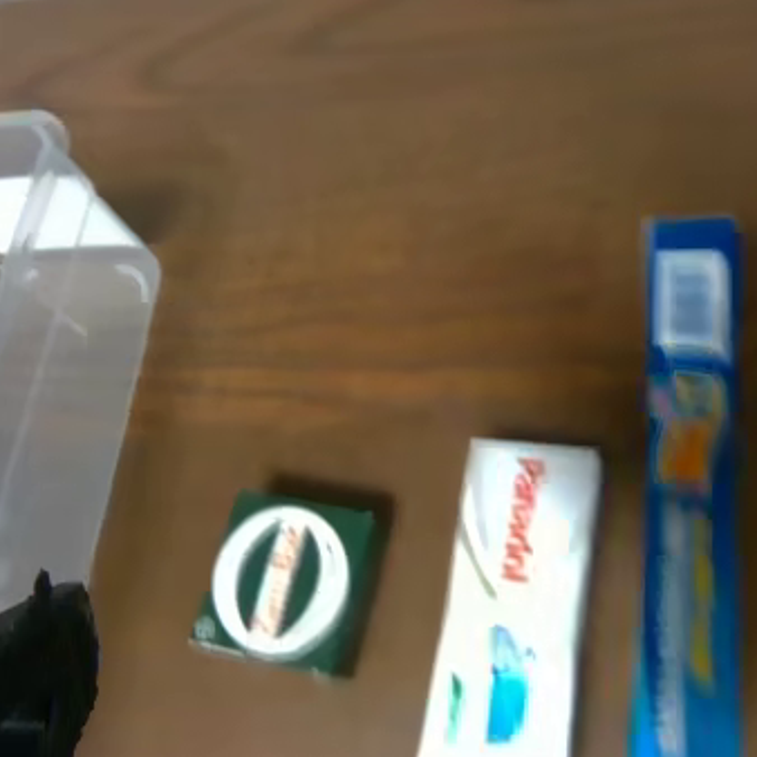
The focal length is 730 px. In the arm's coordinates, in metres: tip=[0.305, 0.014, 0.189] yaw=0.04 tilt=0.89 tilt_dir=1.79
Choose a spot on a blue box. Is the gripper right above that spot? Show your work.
Blue box: at (688, 744)
Where the gripper would land: (563, 695)
Gap right in the image ≈ 0.034 m
Gap up in the image ≈ -0.013 m
Image right, in the arm's axes = (cos(yaw), sin(yaw)) = (cos(0.04), sin(0.04)) = (0.999, 0.040)
Image up, in the arm's axes = (-sin(yaw), cos(yaw)) = (-0.040, 0.999)
Move = gap right × image right + gap up × image up = 0.034 × (0.999, 0.040) + (-0.013) × (-0.040, 0.999) = (0.034, -0.012) m
Target = tip + move = (0.305, 0.014) + (0.034, -0.012) = (0.339, 0.002) m
Length of the move = √(0.034² + (-0.012)²) = 0.036 m
Lined up (within 0.02 m)? 0.036 ≥ 0.02, so no
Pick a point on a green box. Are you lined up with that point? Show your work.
Green box: at (294, 565)
Where the gripper would land: (563, 695)
Gap right in the image ≈ -0.102 m
Gap up in the image ≈ 0.046 m
Image right, in the arm's axes = (cos(yaw), sin(yaw)) = (cos(0.04), sin(0.04)) = (0.999, 0.040)
Image up, in the arm's axes = (-sin(yaw), cos(yaw)) = (-0.040, 0.999)
Move = gap right × image right + gap up × image up = -0.102 × (0.999, 0.040) + 0.046 × (-0.040, 0.999) = (-0.104, 0.042) m
Target = tip + move = (0.305, 0.014) + (-0.104, 0.042) = (0.201, 0.056) m
Length of the move = √((-0.104)² + 0.042²) = 0.112 m
Lined up (within 0.02 m)? 0.112 ≥ 0.02, so no
